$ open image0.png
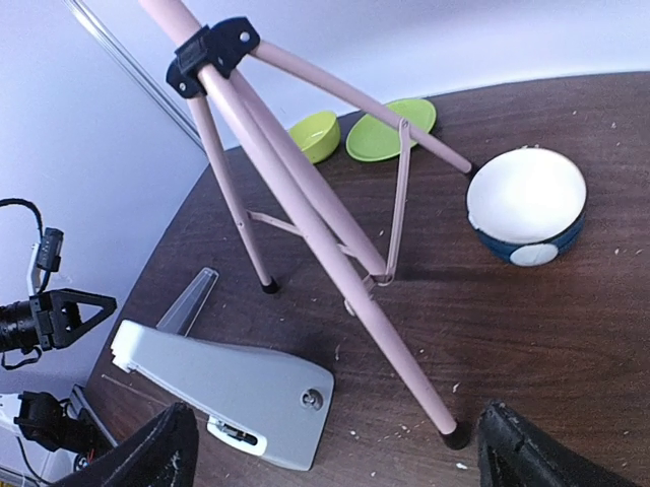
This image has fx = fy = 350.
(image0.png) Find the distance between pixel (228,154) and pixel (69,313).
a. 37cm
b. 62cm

b

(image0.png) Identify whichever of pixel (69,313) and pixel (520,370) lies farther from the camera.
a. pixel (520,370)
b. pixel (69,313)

b

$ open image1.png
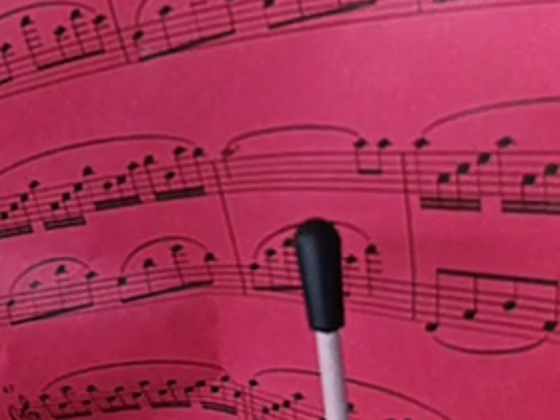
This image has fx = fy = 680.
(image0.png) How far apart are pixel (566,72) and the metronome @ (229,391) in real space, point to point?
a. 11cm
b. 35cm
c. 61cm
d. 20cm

c

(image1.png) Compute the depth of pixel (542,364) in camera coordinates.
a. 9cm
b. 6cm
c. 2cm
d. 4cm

a

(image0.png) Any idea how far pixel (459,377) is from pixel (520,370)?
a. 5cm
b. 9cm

a

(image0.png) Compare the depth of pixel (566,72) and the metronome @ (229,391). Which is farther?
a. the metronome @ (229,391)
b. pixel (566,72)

b

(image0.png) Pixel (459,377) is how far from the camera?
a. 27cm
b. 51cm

a

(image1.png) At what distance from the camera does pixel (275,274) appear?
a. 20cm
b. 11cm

b

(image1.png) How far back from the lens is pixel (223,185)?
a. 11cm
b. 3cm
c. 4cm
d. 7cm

a

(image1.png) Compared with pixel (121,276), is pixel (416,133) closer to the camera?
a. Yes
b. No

a

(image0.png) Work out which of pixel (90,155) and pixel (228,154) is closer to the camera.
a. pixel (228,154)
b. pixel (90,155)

b

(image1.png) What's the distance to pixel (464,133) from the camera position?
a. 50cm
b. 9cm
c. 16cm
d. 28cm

b

